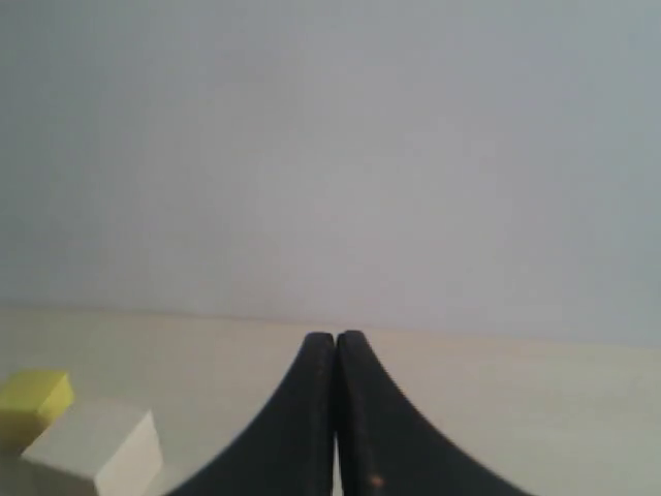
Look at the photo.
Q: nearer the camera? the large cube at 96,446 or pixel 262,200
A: the large cube at 96,446
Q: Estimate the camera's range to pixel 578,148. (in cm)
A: 58.3 centimetres
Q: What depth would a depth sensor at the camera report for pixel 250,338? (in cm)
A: 69.7 centimetres
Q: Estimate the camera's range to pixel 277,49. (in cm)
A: 57.2 centimetres
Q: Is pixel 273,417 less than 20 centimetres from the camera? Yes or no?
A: yes
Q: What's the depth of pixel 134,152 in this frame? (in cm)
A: 65.3 centimetres
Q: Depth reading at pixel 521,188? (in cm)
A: 61.3 centimetres
